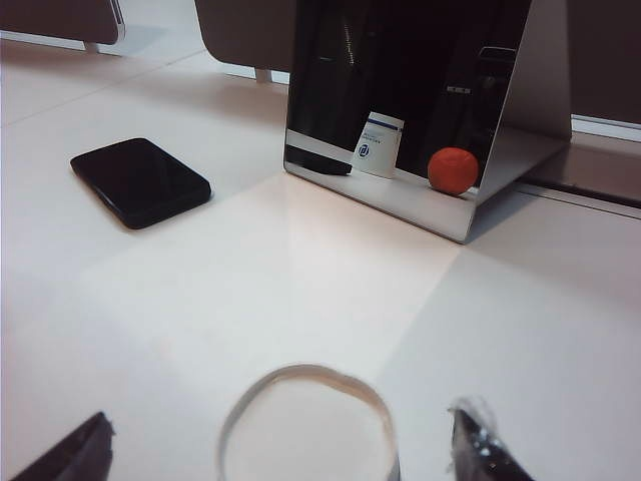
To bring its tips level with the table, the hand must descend 12.5 cm.
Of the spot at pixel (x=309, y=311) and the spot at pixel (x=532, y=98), the spot at pixel (x=309, y=311) is lower.
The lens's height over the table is 21.1 cm.
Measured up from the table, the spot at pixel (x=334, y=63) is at 10.1 cm.
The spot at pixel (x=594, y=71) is 6.5 cm above the table.
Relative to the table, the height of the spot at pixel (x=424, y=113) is 8.0 cm.
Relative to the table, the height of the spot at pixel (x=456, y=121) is 8.1 cm.
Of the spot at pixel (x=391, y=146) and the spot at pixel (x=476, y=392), the spot at pixel (x=476, y=392) is lower.
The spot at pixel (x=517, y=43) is 13.3 cm above the table.
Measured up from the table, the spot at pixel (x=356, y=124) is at 6.1 cm.
